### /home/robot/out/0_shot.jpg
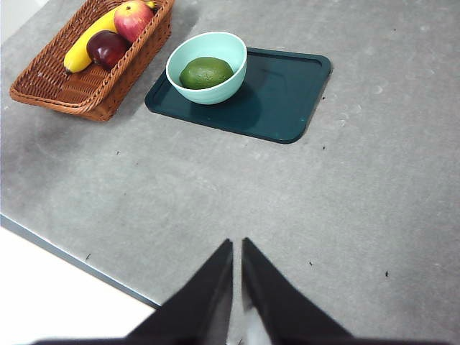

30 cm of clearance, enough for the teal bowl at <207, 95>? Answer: yes
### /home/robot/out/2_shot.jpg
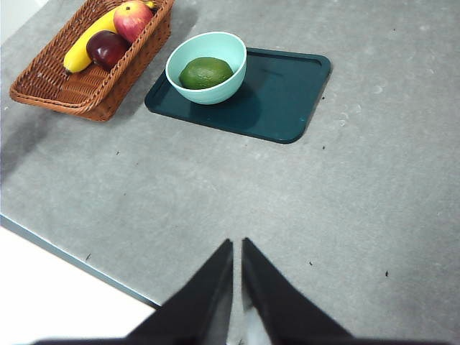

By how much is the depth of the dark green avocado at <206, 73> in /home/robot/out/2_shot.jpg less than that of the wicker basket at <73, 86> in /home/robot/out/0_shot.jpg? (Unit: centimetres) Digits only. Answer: 12.0
